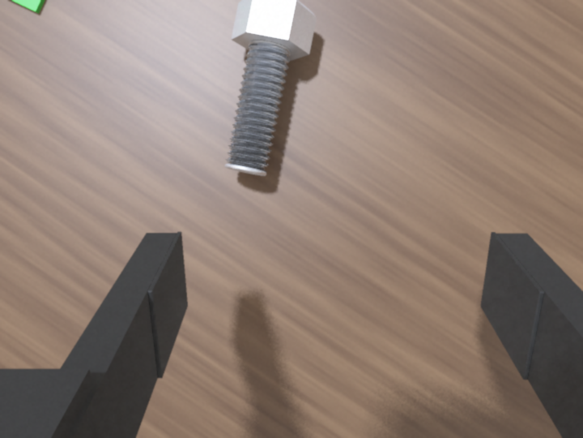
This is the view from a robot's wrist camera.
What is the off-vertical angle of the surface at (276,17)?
90 deg

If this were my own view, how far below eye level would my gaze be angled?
88 deg

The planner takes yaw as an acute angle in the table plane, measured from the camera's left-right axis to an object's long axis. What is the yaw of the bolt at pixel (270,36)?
79 deg

